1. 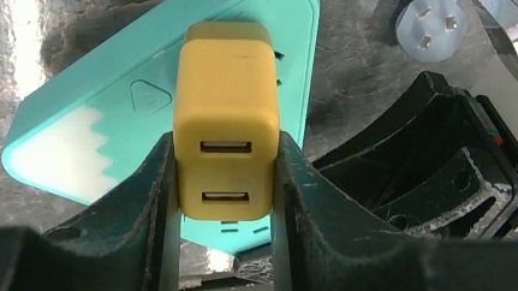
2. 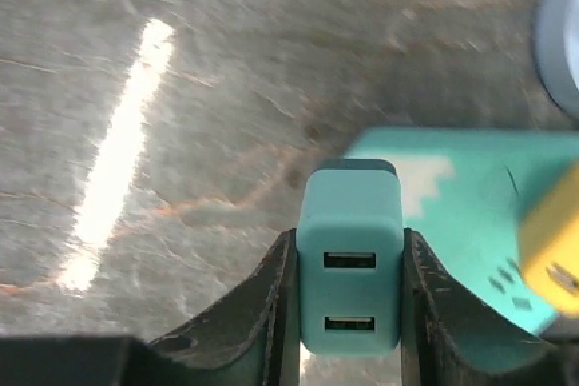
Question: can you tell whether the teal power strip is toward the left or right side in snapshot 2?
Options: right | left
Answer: right

